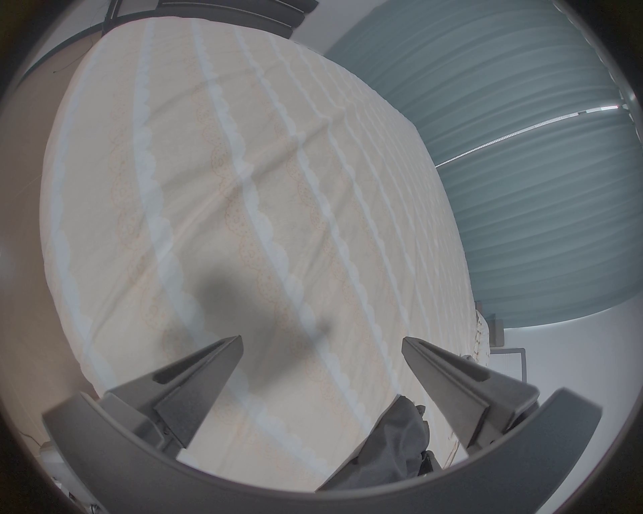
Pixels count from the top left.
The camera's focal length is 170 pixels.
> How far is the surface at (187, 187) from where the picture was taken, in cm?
10.1 centimeters
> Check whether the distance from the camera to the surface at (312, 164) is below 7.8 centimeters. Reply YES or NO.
NO
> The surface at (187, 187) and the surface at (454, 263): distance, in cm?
84.9 centimeters
